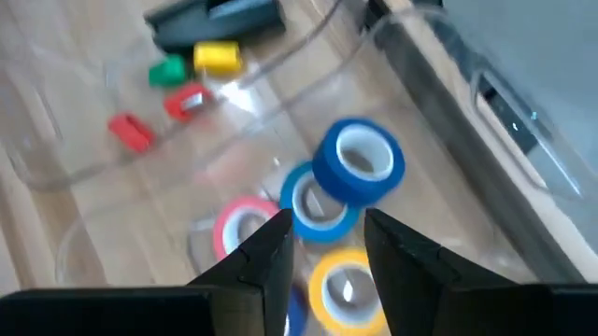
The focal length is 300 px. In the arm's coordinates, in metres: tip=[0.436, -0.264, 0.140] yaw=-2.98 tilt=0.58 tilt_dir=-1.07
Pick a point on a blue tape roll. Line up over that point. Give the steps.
Blue tape roll: at (358, 188)
Going straight down, the gripper lands at: (351, 221)
Offset right in the picture: about 0.007 m
Offset up in the picture: about 0.021 m
Picture right, in the arm's axes = (cos(yaw), sin(yaw)) = (cos(-2.98), sin(-2.98)) = (-0.987, -0.161)
Picture up, in the arm's axes = (-sin(yaw), cos(yaw)) = (0.161, -0.987)
Move = offset right * picture right + offset up * picture up = 0.007 * (-0.987, -0.161) + 0.021 * (0.161, -0.987) = (-0.004, -0.022) m
Goal = tip + move = (0.436, -0.264) + (-0.004, -0.022) = (0.432, -0.286) m
Length of the move = sqrt((-0.004)^2 + (-0.022)^2) = 0.022 m
Lined up before the move (within 0.02 m)? 0.022 >= 0.02, so no
